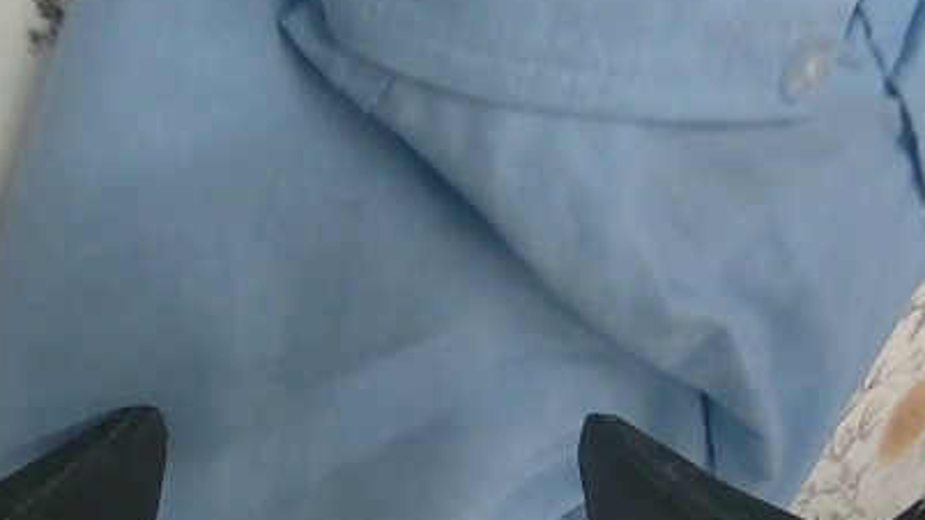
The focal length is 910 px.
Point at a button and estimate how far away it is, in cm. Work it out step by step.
Position in the image: (813, 60)
Endpoints: (787, 99), (825, 42)
Size in pixels = √((825 - 787)² + (99 - 42)²) = 69 px
Actual size ≈ 1.1 cm
Distance = focal length × actual size / size in pixels = 910 × 1.1 / 69 = 14.5 cm
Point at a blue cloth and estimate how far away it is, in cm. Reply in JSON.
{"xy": [495, 102], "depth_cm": 13.1}
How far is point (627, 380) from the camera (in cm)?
19.6
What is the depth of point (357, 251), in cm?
15.9
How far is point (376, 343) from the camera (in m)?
0.169
